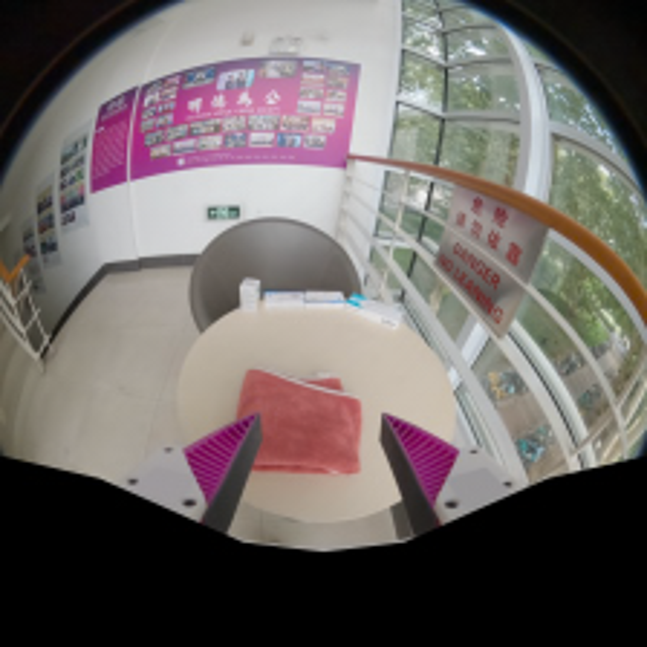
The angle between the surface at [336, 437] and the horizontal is 20°.
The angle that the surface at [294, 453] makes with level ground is 6°.
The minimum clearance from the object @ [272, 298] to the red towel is 266 mm.
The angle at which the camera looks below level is 40°.
